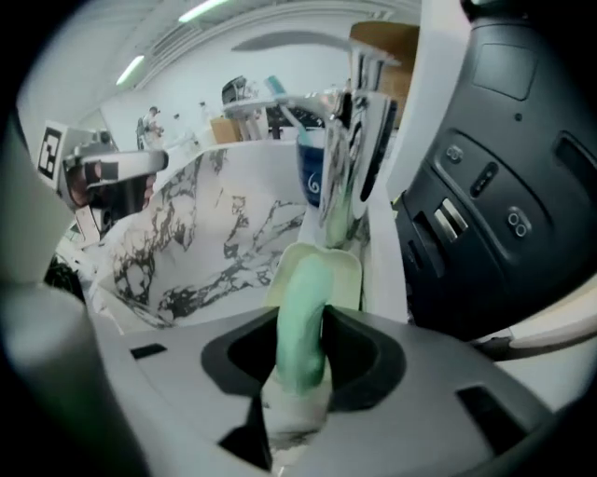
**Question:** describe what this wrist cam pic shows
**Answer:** A gripper holds a pale green bar over a white sink with dark marbling, with a chrome tap and a blue cup holding a toothbrush behind it.

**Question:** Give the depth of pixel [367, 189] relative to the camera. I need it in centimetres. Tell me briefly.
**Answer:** Pixel [367, 189] appears at a camera distance of 10.1 centimeters.

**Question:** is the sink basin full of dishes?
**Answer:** No, there are no dishes visible in the basin.

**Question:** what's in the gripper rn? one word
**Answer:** Soap

